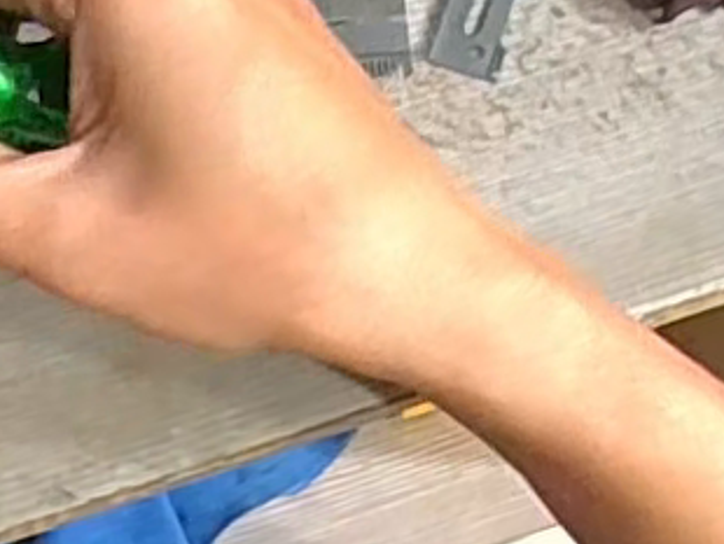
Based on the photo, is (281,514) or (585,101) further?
(281,514)

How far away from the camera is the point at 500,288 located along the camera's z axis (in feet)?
0.87

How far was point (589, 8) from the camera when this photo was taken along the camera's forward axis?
0.37 m

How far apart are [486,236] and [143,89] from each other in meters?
0.07

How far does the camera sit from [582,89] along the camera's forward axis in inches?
14.01

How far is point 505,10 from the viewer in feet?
1.19

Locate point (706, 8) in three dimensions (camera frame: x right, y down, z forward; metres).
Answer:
(0.094, -0.072, 0.364)

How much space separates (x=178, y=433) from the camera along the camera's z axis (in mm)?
321

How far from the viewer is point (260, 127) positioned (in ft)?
0.81

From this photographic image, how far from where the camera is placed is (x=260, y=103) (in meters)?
0.25

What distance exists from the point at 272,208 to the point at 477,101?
120mm

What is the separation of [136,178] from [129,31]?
0.091 feet

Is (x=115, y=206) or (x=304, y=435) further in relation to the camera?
(x=304, y=435)

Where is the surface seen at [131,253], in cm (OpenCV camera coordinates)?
(-4.4, -0.4, 25.2)

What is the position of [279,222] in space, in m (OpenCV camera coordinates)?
(-0.016, -0.009, 0.250)

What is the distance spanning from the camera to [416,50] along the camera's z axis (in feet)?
1.18

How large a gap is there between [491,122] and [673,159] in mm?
48

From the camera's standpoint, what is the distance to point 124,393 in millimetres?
325

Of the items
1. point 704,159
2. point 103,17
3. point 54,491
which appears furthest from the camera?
point 704,159

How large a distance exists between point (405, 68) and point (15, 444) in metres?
0.14

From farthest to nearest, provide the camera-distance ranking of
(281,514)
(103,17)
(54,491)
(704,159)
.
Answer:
(281,514) > (704,159) > (54,491) > (103,17)

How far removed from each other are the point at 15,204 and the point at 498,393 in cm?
10.1

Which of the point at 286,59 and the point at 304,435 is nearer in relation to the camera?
the point at 286,59
